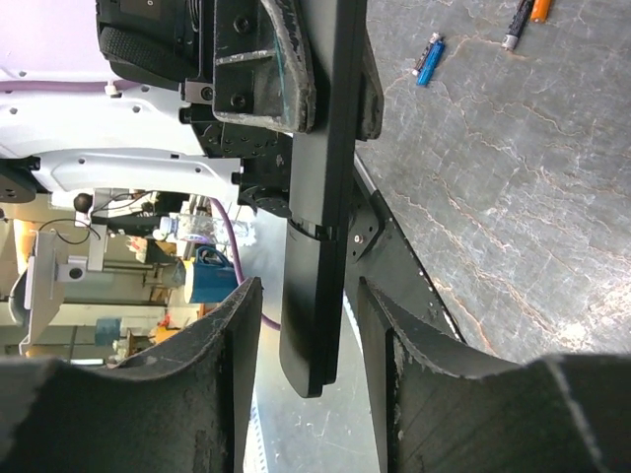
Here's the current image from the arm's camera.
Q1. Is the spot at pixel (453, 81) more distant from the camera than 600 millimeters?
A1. No.

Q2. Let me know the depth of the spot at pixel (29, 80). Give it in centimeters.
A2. About 29.7 centimeters.

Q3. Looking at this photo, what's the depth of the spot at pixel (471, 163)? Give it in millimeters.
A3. About 328 millimeters.

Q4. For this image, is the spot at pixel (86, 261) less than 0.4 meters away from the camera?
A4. No.

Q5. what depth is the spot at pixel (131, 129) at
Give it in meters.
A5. About 0.306 meters.

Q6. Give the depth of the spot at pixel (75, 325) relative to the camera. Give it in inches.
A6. About 172.1 inches.

